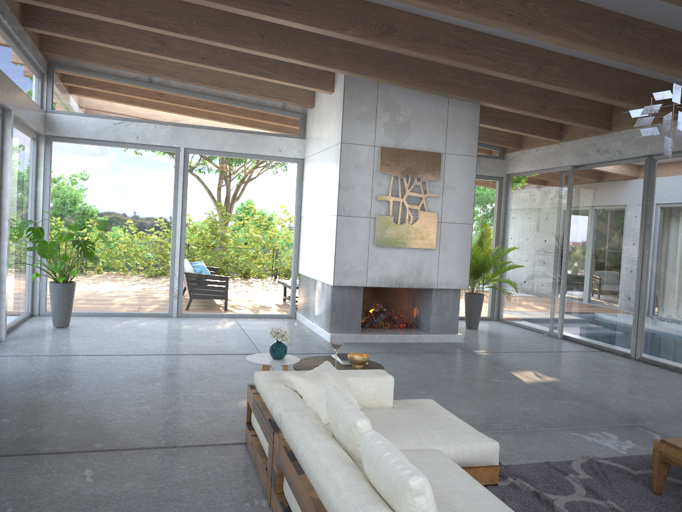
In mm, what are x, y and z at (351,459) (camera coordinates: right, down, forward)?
(45, 890, 2583)

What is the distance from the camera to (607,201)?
8.63 metres

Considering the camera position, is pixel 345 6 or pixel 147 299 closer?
pixel 345 6

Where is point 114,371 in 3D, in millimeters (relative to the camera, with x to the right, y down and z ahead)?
(-2227, 1138, 5817)

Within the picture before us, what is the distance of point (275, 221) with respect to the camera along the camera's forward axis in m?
9.83

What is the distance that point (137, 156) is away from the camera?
9147 millimetres

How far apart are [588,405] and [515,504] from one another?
2.56 meters

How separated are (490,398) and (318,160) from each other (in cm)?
470

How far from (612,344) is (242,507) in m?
6.85

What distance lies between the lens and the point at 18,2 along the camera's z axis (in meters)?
6.92

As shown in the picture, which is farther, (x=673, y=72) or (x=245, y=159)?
(x=245, y=159)

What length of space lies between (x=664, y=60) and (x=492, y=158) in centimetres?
522

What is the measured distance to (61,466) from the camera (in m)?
3.54

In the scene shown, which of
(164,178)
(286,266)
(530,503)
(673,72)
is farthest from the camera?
(286,266)

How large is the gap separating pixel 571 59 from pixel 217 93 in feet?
17.6

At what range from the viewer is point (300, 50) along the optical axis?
7.02 metres

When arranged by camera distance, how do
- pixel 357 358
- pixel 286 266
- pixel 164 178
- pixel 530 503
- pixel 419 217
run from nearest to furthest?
pixel 530 503 → pixel 357 358 → pixel 419 217 → pixel 164 178 → pixel 286 266

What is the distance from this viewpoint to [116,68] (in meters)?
8.53

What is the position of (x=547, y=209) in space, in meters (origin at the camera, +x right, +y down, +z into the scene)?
(3.43, -0.78, 9.83)

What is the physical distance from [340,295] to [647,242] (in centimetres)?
416

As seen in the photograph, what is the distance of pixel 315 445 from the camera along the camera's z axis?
2663 millimetres

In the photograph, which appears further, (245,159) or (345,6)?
(245,159)

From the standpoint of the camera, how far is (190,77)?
345 inches
